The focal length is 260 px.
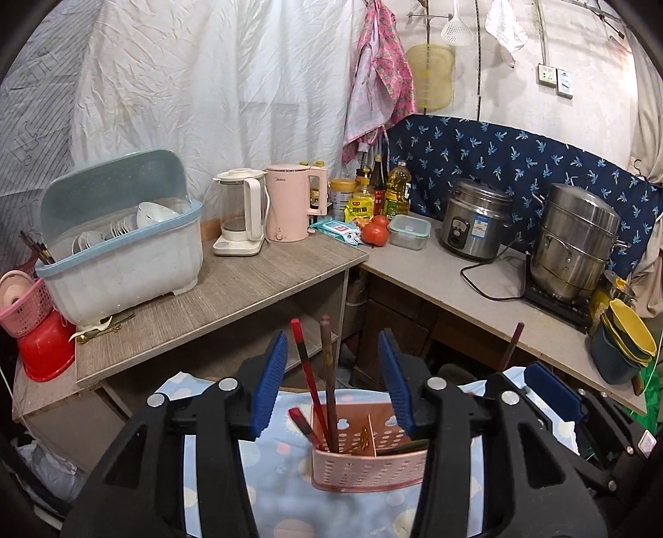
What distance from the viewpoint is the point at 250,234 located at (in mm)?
676

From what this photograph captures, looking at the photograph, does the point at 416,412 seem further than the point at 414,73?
No

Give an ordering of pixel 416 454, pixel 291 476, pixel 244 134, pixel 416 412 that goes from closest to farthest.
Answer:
1. pixel 416 412
2. pixel 416 454
3. pixel 291 476
4. pixel 244 134

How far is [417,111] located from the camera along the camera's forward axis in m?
1.048

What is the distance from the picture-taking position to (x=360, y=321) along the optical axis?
102.6cm

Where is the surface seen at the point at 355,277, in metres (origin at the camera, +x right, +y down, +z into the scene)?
(0.086, 0.033, 0.921)

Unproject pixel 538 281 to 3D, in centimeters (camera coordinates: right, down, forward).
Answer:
(63.8, 4.0, 59.9)

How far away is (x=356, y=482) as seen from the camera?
0.224 metres

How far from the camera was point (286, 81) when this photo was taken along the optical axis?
72.9cm

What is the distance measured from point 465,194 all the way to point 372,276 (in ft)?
1.450

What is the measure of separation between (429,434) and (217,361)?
0.843 metres

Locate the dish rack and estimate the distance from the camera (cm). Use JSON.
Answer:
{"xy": [124, 256], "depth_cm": 35.6}

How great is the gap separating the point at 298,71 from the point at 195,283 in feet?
2.694

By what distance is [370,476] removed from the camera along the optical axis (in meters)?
0.212

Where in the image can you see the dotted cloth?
[286, 496]

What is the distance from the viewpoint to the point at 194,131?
1.884 feet

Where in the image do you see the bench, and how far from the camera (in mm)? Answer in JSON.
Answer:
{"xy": [232, 298], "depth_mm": 519}

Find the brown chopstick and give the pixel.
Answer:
[328, 380]

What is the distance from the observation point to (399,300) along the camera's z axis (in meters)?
0.849

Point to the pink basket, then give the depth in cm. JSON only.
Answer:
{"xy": [369, 467], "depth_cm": 19.6}

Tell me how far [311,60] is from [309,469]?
1.181 metres

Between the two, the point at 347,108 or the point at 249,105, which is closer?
the point at 249,105
